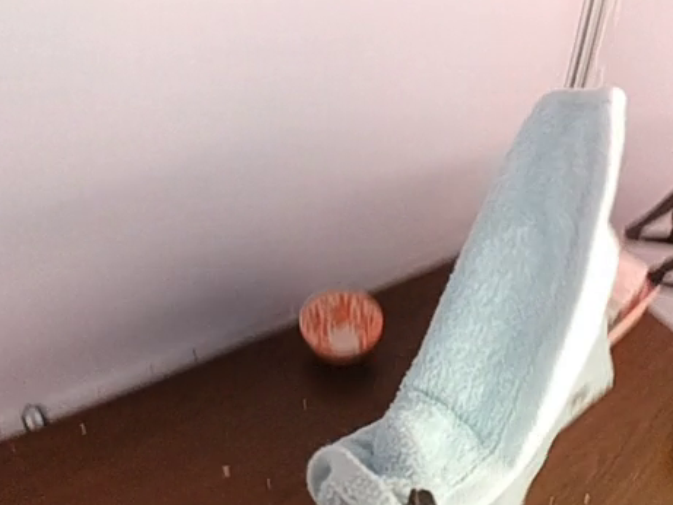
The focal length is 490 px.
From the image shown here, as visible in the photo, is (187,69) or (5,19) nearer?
(5,19)

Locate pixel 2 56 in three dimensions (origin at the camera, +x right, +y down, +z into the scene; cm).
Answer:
(-32.2, -18.4, 37.2)

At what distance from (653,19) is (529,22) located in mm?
227

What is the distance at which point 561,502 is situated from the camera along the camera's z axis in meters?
0.491

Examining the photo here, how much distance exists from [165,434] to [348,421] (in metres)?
0.235

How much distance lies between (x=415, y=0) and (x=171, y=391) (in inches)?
23.75

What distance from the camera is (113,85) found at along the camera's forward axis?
0.449m

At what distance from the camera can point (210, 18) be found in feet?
1.517

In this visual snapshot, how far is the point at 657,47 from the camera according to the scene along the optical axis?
65.0 centimetres

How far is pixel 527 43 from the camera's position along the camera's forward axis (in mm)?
700

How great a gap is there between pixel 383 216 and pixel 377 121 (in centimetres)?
16.4

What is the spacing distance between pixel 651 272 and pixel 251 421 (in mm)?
488

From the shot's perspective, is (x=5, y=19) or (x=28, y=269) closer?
(x=5, y=19)

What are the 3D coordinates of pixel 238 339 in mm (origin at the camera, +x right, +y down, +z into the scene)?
(-143, 125, 700)

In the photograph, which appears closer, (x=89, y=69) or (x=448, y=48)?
(x=89, y=69)

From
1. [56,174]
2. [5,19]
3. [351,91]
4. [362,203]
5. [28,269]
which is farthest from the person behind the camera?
[362,203]

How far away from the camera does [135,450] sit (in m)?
0.553

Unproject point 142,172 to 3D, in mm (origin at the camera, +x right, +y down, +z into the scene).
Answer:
(-219, -89, 521)

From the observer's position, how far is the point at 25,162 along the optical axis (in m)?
0.441

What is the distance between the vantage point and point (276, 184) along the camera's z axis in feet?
2.051

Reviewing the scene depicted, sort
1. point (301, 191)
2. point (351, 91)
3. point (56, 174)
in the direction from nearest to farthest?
point (56, 174), point (351, 91), point (301, 191)

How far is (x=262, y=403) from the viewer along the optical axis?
61.3cm

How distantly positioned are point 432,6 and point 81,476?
75.0 centimetres
